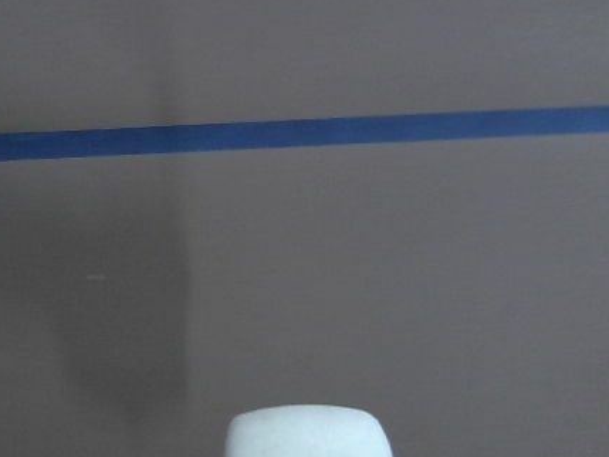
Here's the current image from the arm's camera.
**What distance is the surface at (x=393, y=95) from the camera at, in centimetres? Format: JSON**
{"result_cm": 24.3}

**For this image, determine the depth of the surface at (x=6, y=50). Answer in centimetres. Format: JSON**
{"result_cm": 22.4}

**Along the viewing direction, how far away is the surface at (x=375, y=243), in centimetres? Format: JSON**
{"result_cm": 24.1}

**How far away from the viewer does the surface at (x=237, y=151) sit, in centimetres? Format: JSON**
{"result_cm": 23.6}

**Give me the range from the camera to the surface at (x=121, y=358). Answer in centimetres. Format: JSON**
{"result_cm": 23.0}

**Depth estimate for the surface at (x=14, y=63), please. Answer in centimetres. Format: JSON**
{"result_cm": 22.5}

